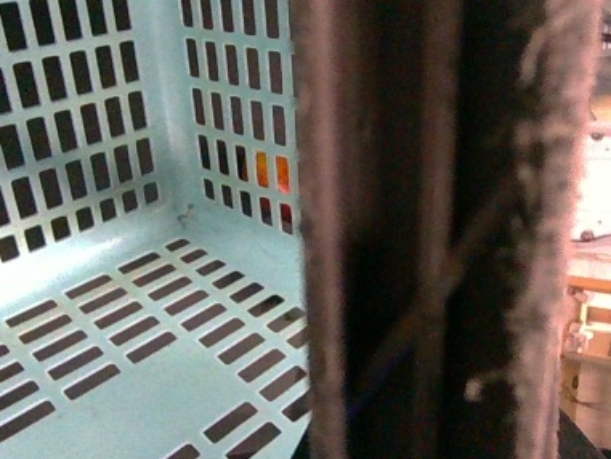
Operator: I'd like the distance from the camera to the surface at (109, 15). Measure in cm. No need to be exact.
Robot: The camera is 20 cm from the surface at (109, 15).
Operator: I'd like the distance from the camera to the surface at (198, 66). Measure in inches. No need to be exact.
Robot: Close to 8 in.
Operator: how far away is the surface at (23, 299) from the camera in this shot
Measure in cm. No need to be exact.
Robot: About 19 cm.
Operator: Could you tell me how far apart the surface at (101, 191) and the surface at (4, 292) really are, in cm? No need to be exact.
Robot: approx 4 cm
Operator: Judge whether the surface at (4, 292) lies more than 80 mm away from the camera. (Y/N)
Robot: Y
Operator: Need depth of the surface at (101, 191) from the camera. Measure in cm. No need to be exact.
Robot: I'd estimate 20 cm.
